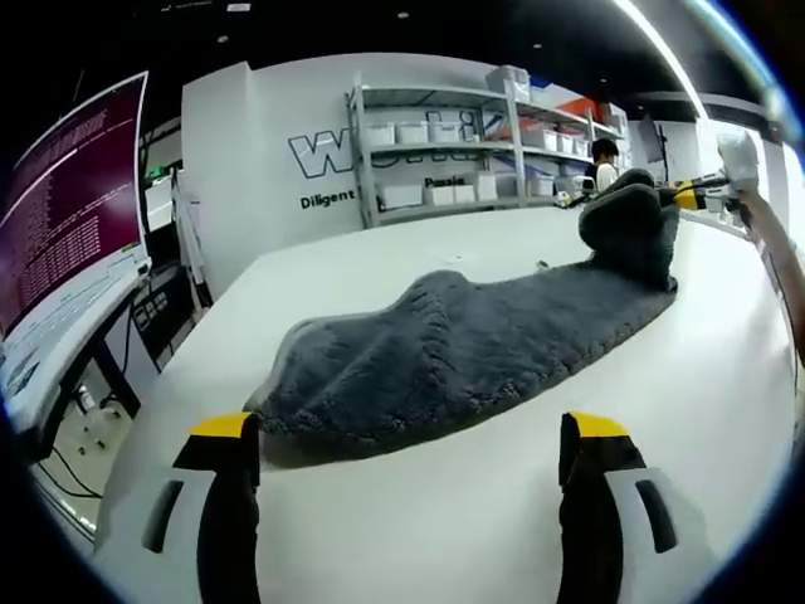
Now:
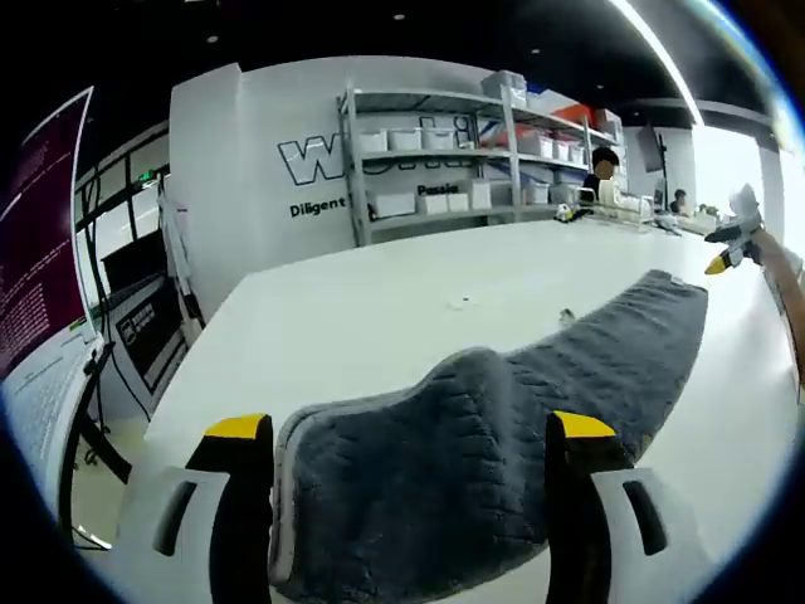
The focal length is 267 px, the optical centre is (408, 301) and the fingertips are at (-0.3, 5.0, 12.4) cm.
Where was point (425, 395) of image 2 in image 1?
[403, 304]
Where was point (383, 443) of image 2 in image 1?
[364, 335]
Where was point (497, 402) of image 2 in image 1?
[458, 306]
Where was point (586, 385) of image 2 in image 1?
[545, 307]
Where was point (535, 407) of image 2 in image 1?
[492, 315]
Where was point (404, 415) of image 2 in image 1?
[386, 320]
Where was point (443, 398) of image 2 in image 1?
[414, 301]
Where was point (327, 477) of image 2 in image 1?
[315, 355]
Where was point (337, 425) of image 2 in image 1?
[331, 327]
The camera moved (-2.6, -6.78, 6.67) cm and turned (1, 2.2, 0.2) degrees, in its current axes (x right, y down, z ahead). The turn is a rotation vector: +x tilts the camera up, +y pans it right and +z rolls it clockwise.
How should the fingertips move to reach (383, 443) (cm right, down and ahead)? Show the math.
Same point in image 1: (364, 335)
Lens distortion: too large to triangulate
Estimated depth ~ 17.1 cm
Right of the camera ~ -1.8 cm
Down from the camera ~ 10.2 cm
From the fingertips = (right, down, depth) - fingertips = (-1.8, 10.2, 17.1) - (-0.3, 5.0, 12.4) = (-1.5, 5.2, 4.7) cm
Would the fingertips close on that exact spot? no
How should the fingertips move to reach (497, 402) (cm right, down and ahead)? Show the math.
Same point in image 1: (458, 306)
Lens distortion: too large to triangulate
Estimated depth ~ 17.2 cm
Right of the camera ~ 6.3 cm
Down from the camera ~ 7.1 cm
From the fingertips = (right, down, depth) - fingertips = (6.3, 7.1, 17.2) - (-0.3, 5.0, 12.4) = (6.6, 2.1, 4.8) cm
Would the fingertips close on that exact spot? no
